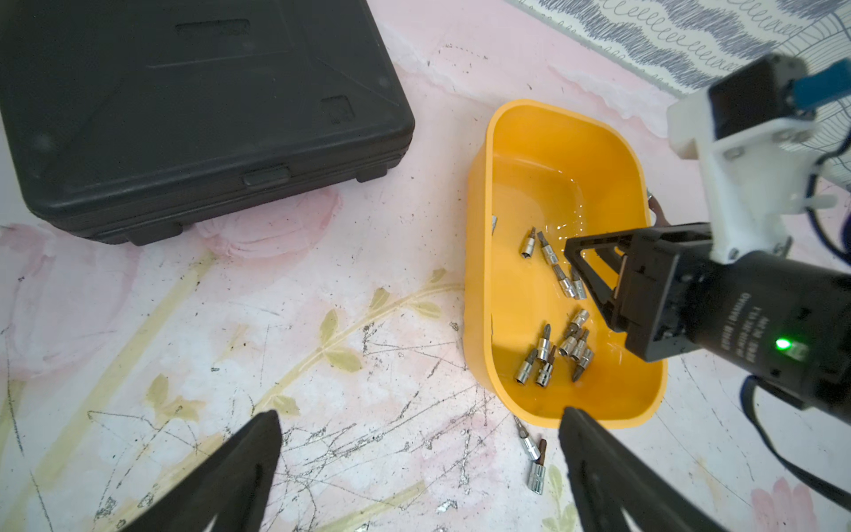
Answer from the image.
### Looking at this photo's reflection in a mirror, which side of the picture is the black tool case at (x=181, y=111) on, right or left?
right

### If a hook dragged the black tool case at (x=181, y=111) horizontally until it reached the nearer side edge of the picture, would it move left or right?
left

